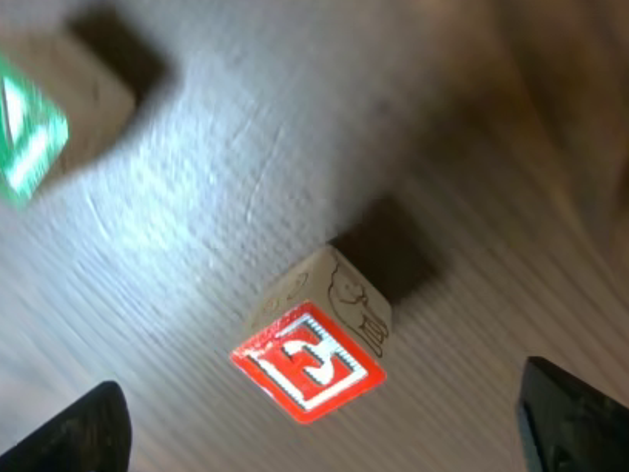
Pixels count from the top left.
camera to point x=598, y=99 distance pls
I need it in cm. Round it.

around 12 cm

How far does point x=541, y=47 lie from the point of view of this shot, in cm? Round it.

around 12 cm

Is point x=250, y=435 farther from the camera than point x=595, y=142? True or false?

true

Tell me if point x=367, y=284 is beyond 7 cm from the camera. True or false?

true

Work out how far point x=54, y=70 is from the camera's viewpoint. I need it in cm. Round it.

around 12 cm

